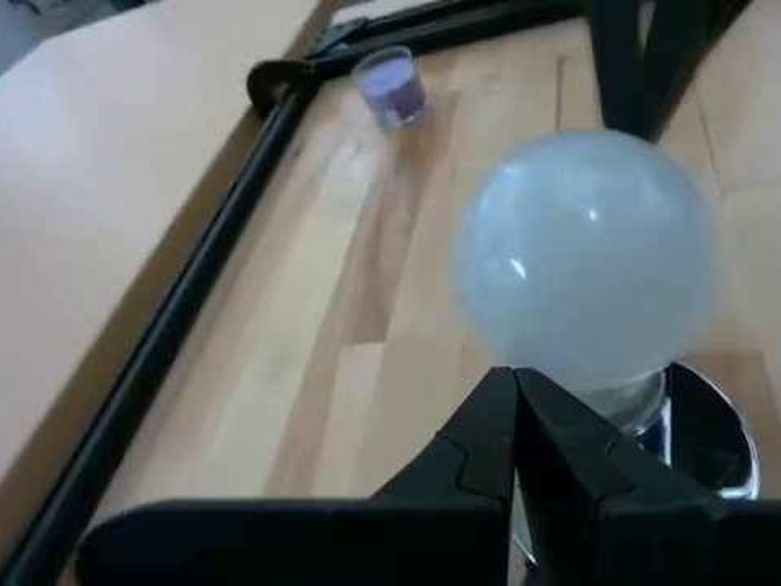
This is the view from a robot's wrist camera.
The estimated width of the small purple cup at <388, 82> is 2 in.
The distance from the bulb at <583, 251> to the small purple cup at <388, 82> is 14 in.
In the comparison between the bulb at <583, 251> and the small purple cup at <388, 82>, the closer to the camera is the bulb.
